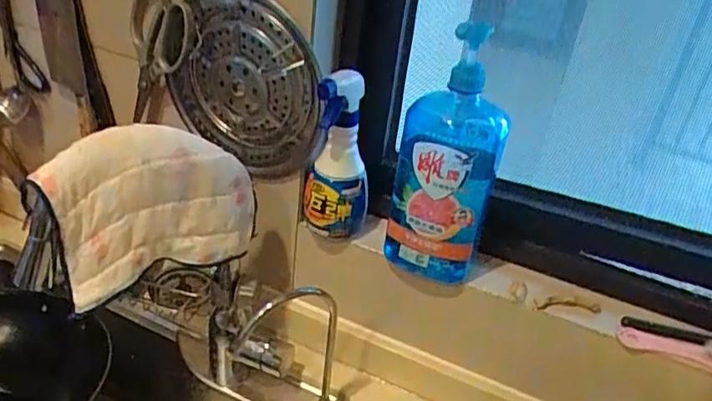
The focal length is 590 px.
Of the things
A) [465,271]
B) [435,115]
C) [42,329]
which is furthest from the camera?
[42,329]

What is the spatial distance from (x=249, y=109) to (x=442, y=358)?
0.40m

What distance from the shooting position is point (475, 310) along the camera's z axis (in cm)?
70.5

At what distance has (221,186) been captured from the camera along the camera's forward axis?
0.62 meters

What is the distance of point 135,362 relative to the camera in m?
0.90

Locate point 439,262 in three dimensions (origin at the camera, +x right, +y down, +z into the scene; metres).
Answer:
(0.097, 0.072, 0.681)

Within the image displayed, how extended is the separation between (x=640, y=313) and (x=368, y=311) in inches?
12.76

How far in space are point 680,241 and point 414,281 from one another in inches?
13.01

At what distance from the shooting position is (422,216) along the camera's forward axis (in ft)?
2.14

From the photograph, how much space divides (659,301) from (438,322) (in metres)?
0.28

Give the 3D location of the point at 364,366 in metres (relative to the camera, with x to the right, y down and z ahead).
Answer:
(0.012, 0.226, 0.803)

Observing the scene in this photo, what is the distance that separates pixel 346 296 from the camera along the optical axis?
775 mm

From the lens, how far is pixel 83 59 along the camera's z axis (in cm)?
76.6

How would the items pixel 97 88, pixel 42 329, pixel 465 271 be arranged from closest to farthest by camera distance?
1. pixel 465 271
2. pixel 97 88
3. pixel 42 329

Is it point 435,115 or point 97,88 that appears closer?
point 435,115

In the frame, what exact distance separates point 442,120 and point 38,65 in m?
0.58

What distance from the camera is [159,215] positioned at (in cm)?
58.8

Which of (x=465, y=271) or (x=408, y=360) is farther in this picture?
(x=408, y=360)

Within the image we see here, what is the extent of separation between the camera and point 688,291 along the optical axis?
28.79 inches

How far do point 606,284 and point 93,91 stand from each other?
0.71 m

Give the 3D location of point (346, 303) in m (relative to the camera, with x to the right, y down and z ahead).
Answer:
(-0.013, 0.137, 0.783)

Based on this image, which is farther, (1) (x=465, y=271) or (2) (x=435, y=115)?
(1) (x=465, y=271)

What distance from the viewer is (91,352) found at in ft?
2.98
